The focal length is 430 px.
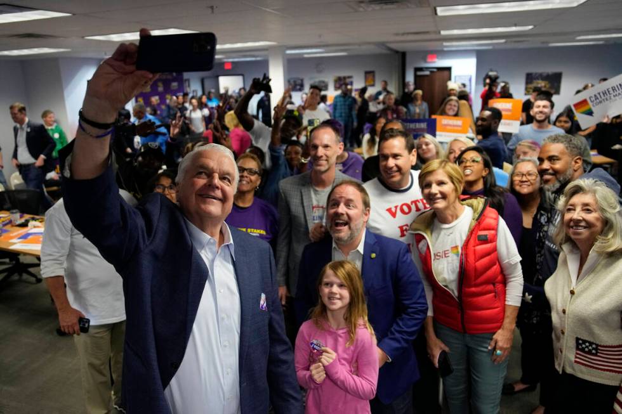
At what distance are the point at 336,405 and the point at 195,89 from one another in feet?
63.5

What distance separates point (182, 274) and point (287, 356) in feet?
1.90

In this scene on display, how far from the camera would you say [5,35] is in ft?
19.9

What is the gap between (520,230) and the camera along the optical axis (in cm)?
282

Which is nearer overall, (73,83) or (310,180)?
(310,180)

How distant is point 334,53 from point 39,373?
13.7 meters

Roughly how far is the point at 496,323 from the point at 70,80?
12.8 metres

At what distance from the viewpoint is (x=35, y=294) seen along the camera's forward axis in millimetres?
5230

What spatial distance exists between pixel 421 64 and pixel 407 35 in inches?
295

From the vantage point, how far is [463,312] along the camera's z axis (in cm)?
231

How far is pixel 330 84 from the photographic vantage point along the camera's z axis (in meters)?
18.4

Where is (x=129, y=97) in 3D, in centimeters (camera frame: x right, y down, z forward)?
(-44, -27, 104)

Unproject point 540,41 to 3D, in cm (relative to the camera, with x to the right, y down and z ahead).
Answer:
(641, -463, 1188)

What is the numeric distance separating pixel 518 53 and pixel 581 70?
2.21 metres

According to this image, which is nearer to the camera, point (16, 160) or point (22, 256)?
point (22, 256)

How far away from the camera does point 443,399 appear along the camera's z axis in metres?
2.94

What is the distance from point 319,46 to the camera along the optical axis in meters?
11.2

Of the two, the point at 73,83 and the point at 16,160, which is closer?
the point at 16,160

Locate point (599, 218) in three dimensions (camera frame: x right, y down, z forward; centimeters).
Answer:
(139, 6, 206)

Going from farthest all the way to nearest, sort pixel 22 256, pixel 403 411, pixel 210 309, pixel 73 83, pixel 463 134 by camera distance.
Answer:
pixel 73 83, pixel 22 256, pixel 463 134, pixel 403 411, pixel 210 309

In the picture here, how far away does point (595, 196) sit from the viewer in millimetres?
2076

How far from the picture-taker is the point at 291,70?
1884 cm

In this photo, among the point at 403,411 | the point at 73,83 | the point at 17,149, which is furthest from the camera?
the point at 73,83
